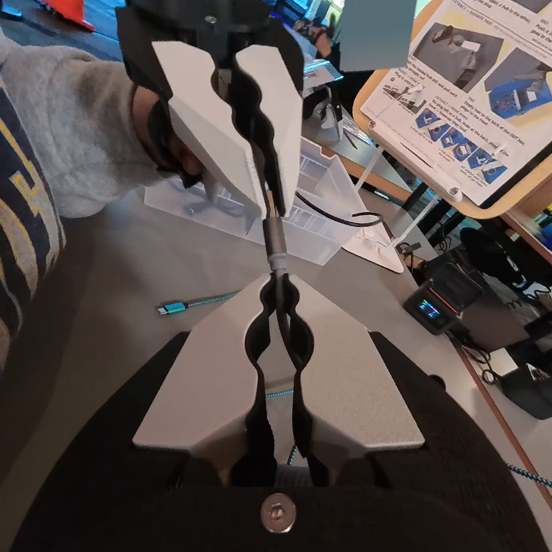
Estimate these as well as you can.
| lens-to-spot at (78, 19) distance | 284.7 centimeters |
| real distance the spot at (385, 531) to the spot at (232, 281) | 32.4 centimeters |
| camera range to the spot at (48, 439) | 18.1 centimeters |
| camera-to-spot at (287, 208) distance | 12.8 centimeters |
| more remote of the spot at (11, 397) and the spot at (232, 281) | The spot at (232, 281) |
